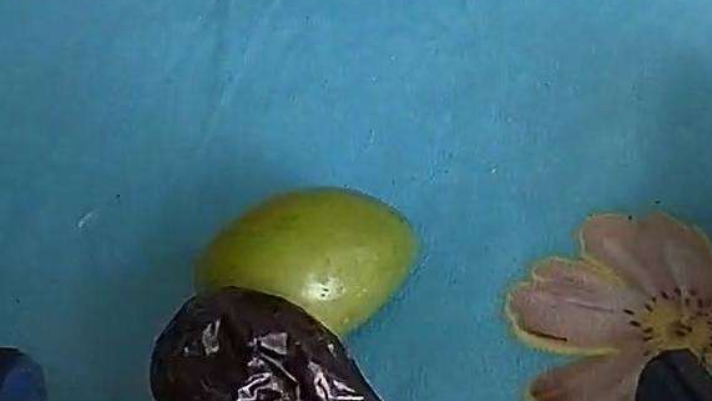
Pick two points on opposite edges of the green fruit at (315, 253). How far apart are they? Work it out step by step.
Actual span ≈ 4.2 cm
Edge pixels: (228, 226), (403, 280)
Span in pixels = sqrt((403 - 228)^2 + (280 - 226)^2) = 183 px
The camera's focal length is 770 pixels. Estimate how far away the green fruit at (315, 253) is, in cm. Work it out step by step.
Depth = focal length * actual span / span in pixels = 770 * 4.2 / 183 = 17.7 cm
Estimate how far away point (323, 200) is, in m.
0.175
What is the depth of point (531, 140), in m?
0.211
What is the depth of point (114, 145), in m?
0.233
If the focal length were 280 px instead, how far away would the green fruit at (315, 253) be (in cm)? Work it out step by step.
Depth = focal length * actual span / span in pixels = 280 * 4.2 / 183 = 6.4 cm
